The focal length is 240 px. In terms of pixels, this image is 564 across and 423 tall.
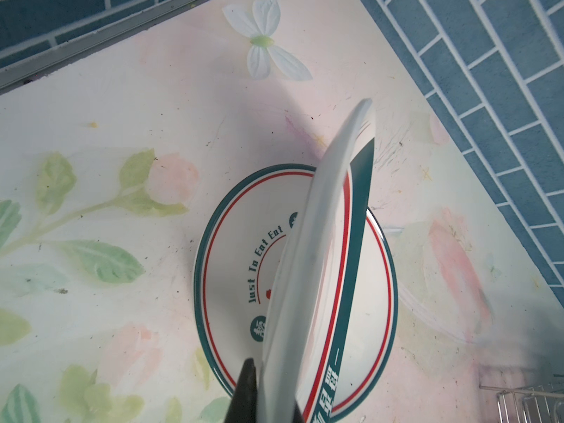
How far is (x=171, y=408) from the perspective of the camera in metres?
0.158

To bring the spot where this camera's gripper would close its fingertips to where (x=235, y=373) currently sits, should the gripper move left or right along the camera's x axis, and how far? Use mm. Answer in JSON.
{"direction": "left", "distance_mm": 24}

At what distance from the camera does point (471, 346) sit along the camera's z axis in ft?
1.134

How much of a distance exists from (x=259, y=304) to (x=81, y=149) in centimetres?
17.8

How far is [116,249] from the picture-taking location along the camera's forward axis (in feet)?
0.545

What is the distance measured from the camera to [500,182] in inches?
18.84

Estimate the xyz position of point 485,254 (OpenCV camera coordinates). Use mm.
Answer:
(330, 67, 416)

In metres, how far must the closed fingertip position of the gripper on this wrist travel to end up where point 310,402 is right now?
0.064

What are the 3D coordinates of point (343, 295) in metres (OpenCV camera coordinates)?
(0.043, 0.057, 0.171)

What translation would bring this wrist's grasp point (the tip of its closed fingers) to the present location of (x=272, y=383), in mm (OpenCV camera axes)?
(6, -4, -13)

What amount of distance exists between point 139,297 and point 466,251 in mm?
452

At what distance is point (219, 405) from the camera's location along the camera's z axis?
0.173 m

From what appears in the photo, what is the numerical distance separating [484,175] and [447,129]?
0.357 feet

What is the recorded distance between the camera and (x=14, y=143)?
0.501 ft

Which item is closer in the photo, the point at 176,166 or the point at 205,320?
the point at 205,320

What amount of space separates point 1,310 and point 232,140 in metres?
0.205

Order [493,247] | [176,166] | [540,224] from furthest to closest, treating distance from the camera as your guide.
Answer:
[540,224]
[493,247]
[176,166]

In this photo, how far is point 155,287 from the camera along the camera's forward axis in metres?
0.172

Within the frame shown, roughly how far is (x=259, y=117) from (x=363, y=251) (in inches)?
6.68

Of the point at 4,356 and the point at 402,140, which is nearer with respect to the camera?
the point at 4,356

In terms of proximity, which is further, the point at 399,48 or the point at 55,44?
the point at 399,48

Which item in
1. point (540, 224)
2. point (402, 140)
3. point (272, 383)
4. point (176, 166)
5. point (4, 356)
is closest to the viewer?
point (272, 383)

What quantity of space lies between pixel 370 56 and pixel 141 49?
0.319 m

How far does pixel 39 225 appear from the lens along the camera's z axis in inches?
5.81

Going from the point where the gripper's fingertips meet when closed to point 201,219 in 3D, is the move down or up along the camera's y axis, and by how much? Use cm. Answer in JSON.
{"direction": "up", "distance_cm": 5.1}

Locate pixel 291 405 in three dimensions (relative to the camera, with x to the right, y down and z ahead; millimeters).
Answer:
(3, 53, 66)

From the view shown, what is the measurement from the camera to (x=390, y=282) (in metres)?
0.239
